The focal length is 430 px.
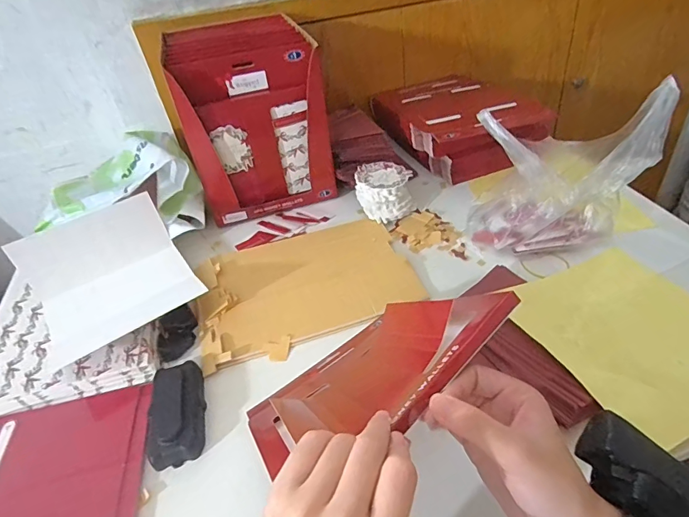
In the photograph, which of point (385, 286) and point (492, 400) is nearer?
point (492, 400)

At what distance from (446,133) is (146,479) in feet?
1.878

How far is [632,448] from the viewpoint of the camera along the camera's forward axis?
0.818 ft

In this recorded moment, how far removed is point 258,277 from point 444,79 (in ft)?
1.942

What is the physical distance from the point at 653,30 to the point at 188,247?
1152mm

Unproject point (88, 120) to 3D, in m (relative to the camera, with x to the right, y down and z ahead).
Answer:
(-0.451, -0.244, 0.793)

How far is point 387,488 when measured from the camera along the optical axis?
0.203m

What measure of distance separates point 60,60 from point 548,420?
0.867 m

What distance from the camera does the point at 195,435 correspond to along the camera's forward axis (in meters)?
0.429

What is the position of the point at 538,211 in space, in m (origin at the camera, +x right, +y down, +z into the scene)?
(0.234, -0.056, 0.511)

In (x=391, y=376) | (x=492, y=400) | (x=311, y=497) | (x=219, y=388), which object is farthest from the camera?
(x=219, y=388)

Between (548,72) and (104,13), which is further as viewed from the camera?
(548,72)

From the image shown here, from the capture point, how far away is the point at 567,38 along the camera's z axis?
934mm

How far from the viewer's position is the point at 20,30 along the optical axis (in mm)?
699

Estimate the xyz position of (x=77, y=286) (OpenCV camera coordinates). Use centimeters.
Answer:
(-35.2, 3.7, 59.3)

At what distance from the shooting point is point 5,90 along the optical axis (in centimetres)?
73.8

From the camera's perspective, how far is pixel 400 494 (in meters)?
0.202

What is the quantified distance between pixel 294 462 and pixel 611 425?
0.190m

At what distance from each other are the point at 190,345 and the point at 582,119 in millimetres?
1069

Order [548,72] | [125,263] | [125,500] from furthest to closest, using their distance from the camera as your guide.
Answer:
[548,72] > [125,263] > [125,500]

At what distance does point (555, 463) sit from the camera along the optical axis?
233 mm

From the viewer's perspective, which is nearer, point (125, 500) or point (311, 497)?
point (311, 497)

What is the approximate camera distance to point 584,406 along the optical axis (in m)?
0.379
